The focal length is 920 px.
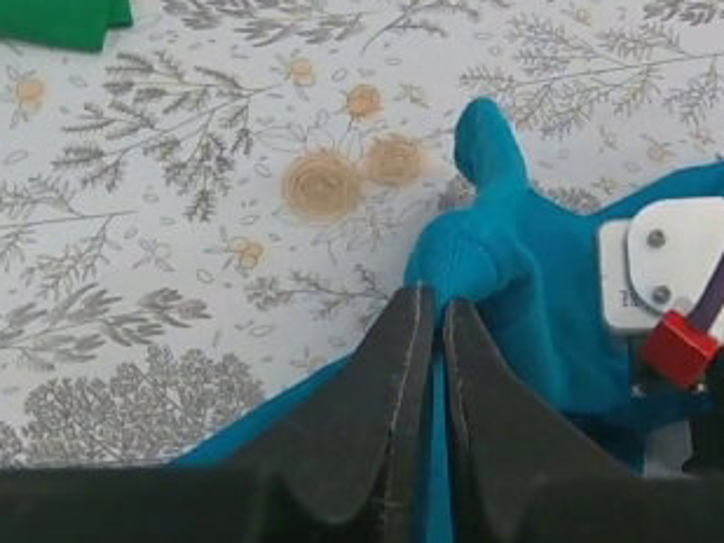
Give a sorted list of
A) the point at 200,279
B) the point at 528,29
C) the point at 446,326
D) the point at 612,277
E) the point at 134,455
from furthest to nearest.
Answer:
the point at 528,29, the point at 200,279, the point at 134,455, the point at 612,277, the point at 446,326

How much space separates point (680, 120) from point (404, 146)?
0.527 ft

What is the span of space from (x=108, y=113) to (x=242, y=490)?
46.7 cm

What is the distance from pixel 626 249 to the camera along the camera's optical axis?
0.989 feet

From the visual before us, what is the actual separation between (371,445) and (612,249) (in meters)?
0.23

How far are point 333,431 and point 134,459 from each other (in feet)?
1.15

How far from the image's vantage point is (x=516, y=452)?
84 mm

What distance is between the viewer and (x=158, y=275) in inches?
17.70

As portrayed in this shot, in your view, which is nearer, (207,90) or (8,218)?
(8,218)

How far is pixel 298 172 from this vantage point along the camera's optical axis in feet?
1.55

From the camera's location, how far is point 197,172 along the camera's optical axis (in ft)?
1.54

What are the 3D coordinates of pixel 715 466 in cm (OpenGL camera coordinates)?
(12.4, -6.9, -31.8)

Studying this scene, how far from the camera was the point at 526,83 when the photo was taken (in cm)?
50.3

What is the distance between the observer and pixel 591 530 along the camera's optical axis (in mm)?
32

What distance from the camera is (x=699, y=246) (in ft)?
0.96

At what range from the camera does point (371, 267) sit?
0.46 m

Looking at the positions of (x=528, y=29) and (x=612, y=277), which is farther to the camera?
(x=528, y=29)

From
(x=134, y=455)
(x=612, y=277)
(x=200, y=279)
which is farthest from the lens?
(x=200, y=279)

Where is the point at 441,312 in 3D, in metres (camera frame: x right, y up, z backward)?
(0.013, -0.007, -0.150)

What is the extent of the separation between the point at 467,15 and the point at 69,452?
1.014ft

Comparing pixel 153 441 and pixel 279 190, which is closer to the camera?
pixel 153 441

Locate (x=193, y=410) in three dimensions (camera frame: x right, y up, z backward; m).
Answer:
(-0.075, -0.062, -0.429)

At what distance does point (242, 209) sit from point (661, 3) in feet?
0.92
